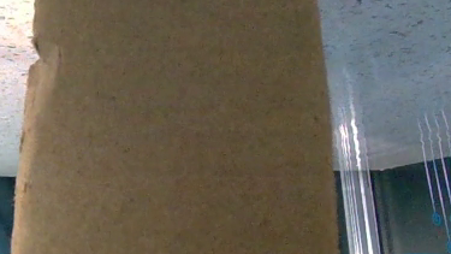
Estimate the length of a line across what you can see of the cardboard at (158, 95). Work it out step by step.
Actual size ≈ 3.8 cm
Edge pixels: (28, 95), (326, 95)
Size in the image = 326 − 28 = 298 px
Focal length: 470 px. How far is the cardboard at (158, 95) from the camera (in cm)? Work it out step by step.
Depth = focal length × actual size / size in the image = 470 × 3.8 / 298 = 6.0 cm
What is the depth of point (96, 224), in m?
0.057
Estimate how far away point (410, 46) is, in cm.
22.0
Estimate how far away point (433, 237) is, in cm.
69.0
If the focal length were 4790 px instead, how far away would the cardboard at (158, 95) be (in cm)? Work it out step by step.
Depth = focal length × actual size / size in the image = 4790 × 3.8 / 298 = 61.1 cm
